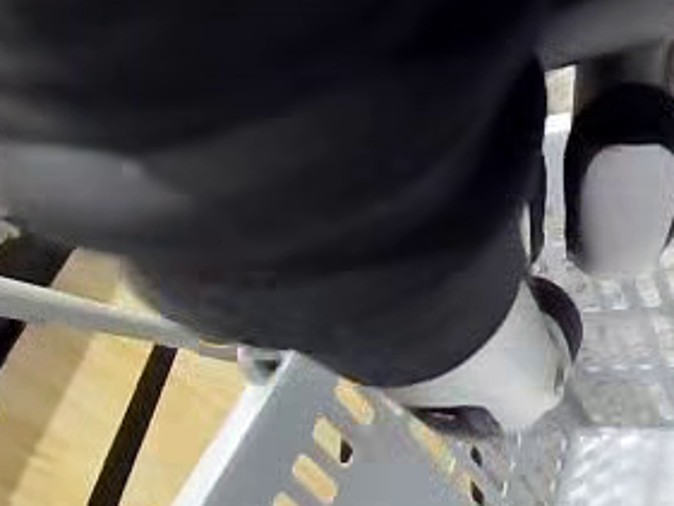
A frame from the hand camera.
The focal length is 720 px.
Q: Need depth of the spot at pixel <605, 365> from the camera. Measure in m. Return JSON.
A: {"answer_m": 0.340}
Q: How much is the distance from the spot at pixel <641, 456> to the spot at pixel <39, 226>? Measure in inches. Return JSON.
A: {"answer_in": 13.7}
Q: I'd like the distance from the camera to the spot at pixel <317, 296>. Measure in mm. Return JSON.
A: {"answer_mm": 75}
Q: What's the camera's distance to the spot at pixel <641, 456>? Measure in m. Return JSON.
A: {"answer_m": 0.348}
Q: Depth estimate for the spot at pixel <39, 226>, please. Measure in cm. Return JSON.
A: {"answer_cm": 6.9}
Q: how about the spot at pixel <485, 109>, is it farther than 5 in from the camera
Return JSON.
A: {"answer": false}
